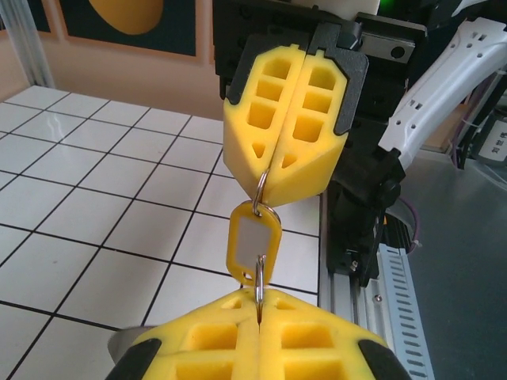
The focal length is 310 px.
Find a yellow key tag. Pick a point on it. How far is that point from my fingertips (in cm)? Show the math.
Where the fingertips would meet: at (256, 305), depth ≈ 9.4 cm
Yellow key tag: at (254, 235), depth ≈ 12.4 cm
Forward = object depth - fingertip depth = 12.4 - 9.4 = 3.0 cm
Right of the fingertips ≈ 0.0 cm
Down from the fingertips ≈ -1.7 cm
Distance = sqrt(forward^2 + right^2 + down^2) = sqrt(3.0^2 + 0.0^2 + (-1.7)^2) = 3.4 cm
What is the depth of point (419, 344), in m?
0.370
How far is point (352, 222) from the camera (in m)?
0.455
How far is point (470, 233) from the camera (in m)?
0.524
